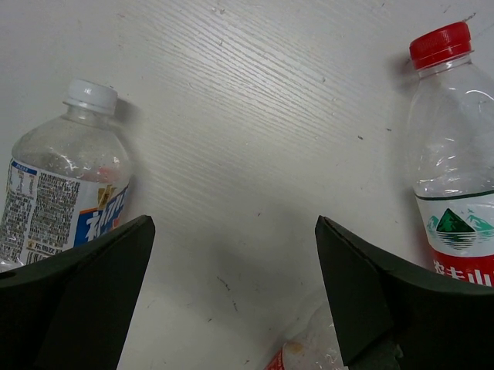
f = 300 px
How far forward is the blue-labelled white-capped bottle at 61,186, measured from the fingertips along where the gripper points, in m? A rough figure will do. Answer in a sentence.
In the gripper's forward direction, the gap from the tips to the blue-labelled white-capped bottle at 61,186 measures 0.03 meters.

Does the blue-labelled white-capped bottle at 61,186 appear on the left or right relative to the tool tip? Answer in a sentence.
The lateral correction needed for the blue-labelled white-capped bottle at 61,186 is to the left.

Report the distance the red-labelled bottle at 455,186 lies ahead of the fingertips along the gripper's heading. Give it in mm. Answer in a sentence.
The approach depth from the fingertips to the red-labelled bottle at 455,186 is about 38 millimeters.

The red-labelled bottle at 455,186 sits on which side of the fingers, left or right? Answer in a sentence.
With respect to the fingers, the red-labelled bottle at 455,186 is located on the right.

